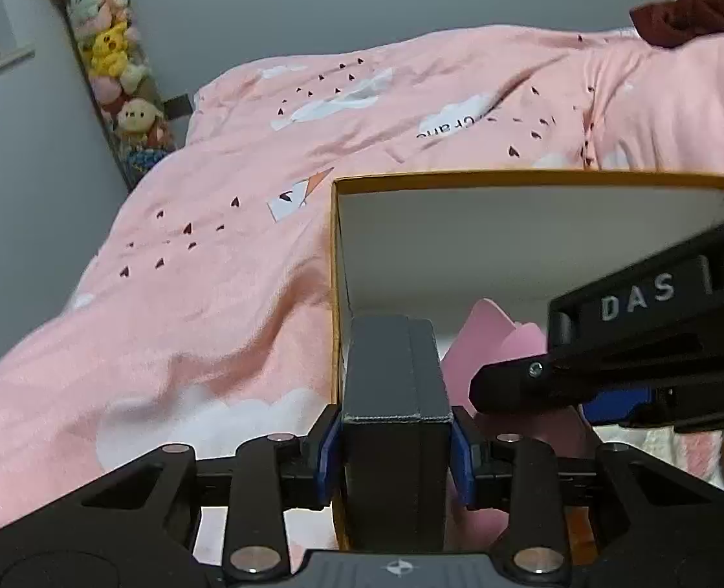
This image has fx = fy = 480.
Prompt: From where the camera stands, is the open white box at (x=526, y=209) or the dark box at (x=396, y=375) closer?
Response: The dark box.

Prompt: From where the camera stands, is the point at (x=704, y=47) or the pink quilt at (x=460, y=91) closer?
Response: The point at (x=704, y=47).

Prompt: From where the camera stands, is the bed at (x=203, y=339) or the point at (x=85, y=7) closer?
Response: The bed at (x=203, y=339).

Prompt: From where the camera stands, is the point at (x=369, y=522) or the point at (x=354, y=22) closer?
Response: The point at (x=369, y=522).

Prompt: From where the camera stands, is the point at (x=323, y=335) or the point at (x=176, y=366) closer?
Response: The point at (x=176, y=366).

